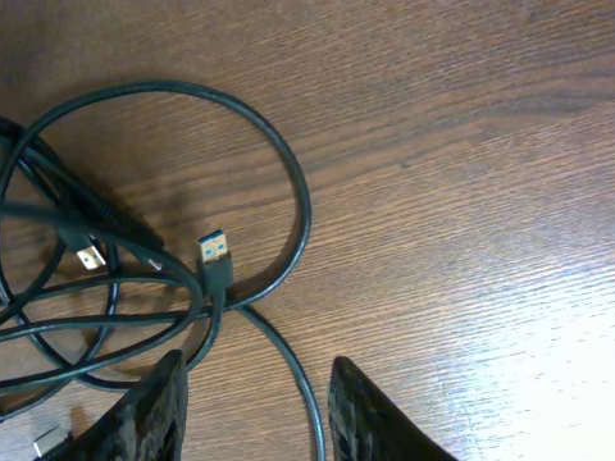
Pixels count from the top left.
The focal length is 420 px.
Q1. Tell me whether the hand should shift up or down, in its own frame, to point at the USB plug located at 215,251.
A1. down

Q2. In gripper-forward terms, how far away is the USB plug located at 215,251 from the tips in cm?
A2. 12.5

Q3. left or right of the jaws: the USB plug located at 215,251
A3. left

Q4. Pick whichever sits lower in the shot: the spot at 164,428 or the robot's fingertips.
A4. the spot at 164,428

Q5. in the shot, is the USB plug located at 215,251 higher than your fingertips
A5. yes

